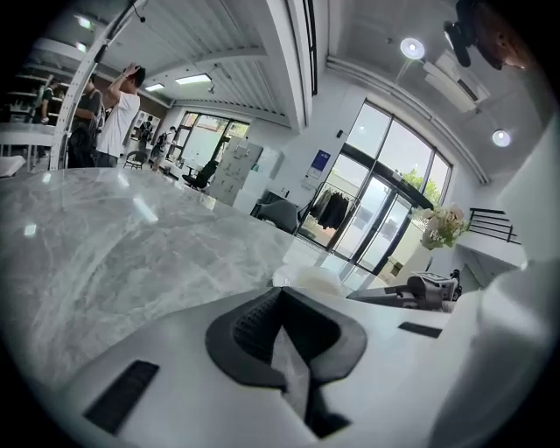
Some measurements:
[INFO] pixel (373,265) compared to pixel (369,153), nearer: pixel (369,153)
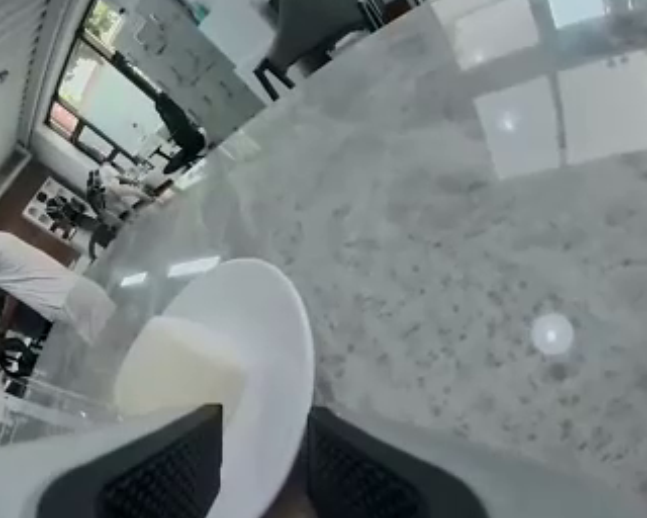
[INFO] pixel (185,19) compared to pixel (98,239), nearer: pixel (185,19)
